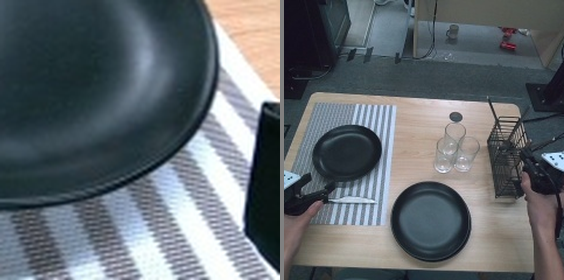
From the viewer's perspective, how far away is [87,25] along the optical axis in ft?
0.82

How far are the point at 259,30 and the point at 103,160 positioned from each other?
154mm

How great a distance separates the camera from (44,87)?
0.22 metres

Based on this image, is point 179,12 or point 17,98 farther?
point 179,12

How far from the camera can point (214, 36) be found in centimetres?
24.2

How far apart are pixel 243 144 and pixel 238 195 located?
0.091 ft

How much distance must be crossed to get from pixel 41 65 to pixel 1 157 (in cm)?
5.2

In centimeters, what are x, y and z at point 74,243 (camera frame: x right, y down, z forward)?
(-2.1, 3.3, 18.8)

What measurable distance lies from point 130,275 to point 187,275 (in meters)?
0.02

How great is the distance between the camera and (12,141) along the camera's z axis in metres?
0.19

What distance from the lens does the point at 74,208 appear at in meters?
0.20

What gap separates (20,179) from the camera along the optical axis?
17.5 centimetres

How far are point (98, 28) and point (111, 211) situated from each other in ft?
0.28

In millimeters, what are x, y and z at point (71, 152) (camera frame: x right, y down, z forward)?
(-23, 4, 195)

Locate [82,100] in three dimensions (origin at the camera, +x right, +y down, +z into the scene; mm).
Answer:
(-21, -14, 218)

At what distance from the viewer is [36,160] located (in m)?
0.19

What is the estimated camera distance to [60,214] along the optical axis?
194mm

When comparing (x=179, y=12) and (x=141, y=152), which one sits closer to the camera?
(x=141, y=152)

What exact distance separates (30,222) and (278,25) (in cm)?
19.1

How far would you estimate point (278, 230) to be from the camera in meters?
0.10
